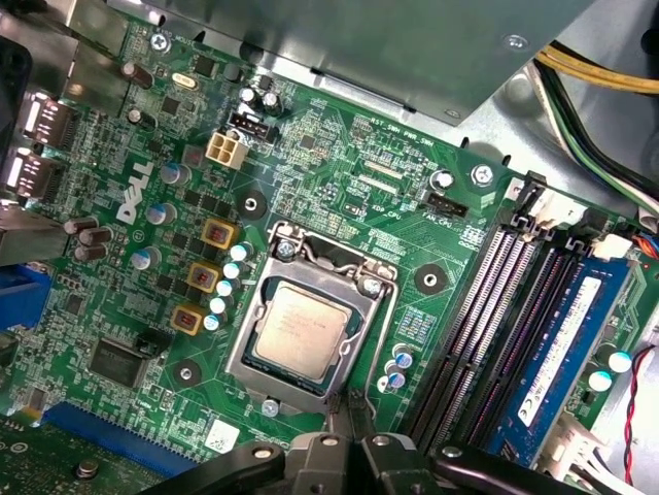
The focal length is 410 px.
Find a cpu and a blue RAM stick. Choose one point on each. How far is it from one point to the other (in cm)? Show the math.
Cpu: pixel (301, 328), depth: about 15.7 cm
Blue RAM stick: pixel (561, 352), depth: about 13.3 cm
Offset across the image: about 8.8 cm
Depth offset = 15.7 - 13.3 = 2.4 cm
Straight-line distance = sqrt(offset across the image^2 + depth offset^2) = sqrt(8.8^2 + 2.4^2) = 9.1 cm
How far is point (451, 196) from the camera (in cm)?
15.4
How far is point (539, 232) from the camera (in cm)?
13.8
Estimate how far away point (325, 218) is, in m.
0.158
